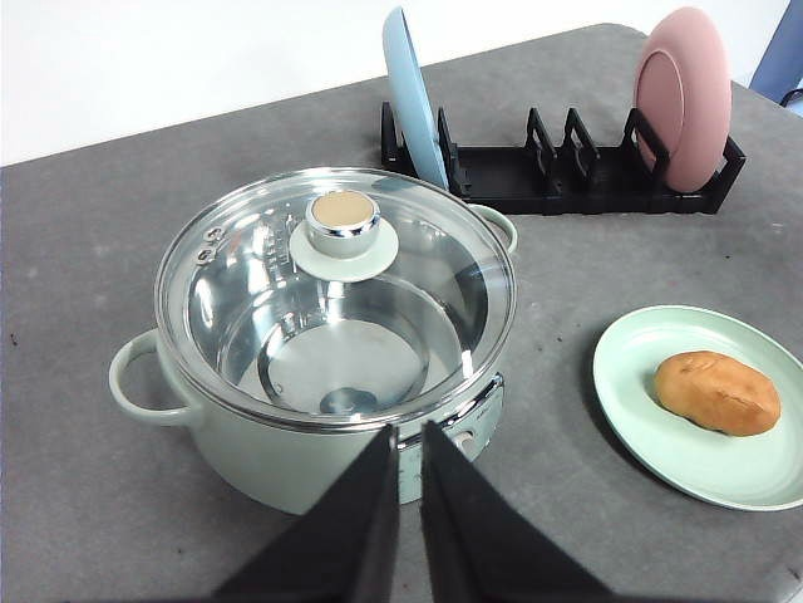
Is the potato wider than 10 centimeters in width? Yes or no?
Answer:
No
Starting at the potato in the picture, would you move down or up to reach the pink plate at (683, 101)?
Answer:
Up
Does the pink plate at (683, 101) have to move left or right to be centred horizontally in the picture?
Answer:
Left
